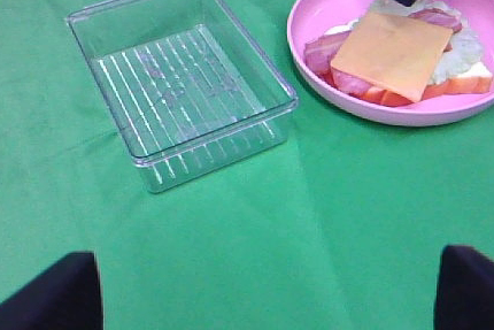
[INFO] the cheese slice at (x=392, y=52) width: 8.0 cm
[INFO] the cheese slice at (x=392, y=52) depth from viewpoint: 49.3 cm
